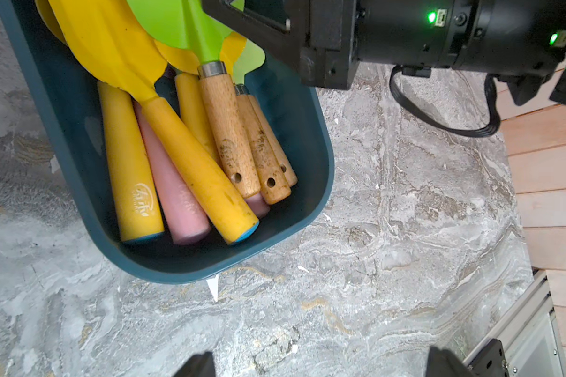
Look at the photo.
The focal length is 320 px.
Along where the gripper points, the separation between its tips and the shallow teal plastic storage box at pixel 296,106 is 7.1 inches.
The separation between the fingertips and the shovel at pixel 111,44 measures 7.7 inches.
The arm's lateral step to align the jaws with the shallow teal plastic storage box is 0.7 inches left.
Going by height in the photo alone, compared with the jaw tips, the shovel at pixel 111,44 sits higher.
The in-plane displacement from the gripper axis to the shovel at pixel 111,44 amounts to 4.8 inches left and 2.9 inches up.
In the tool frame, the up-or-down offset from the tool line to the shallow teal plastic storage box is 1.1 inches up.
